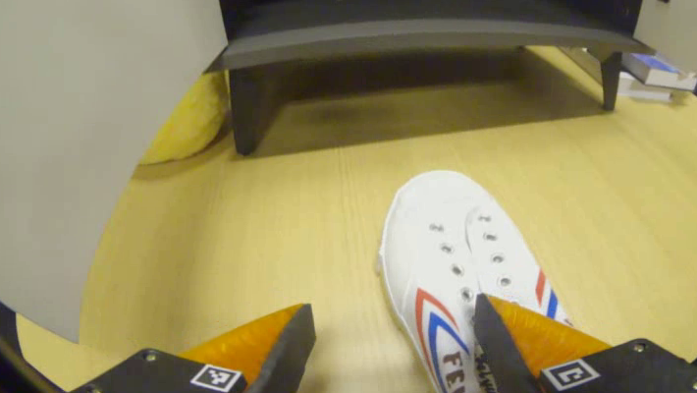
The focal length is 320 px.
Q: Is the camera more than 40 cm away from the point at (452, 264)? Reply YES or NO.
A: NO
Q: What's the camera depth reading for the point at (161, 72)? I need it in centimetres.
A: 14.3 cm
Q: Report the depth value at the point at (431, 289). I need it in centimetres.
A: 16.2 cm
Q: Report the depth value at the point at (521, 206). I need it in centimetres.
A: 23.0 cm
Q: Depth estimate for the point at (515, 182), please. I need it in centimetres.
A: 24.8 cm
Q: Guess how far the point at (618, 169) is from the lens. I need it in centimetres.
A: 23.7 cm
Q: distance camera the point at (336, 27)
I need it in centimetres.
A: 23.7 cm
